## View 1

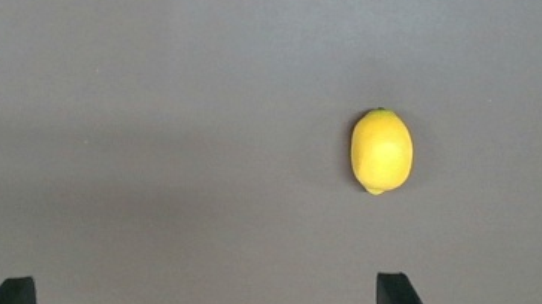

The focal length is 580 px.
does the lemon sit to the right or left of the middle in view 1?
right
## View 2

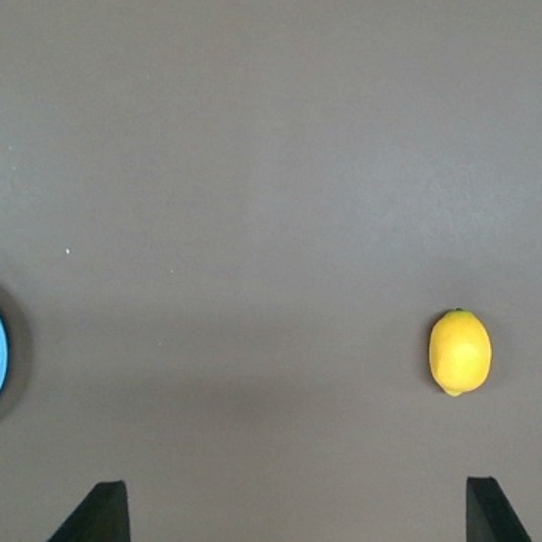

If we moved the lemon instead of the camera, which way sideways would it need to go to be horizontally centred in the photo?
left
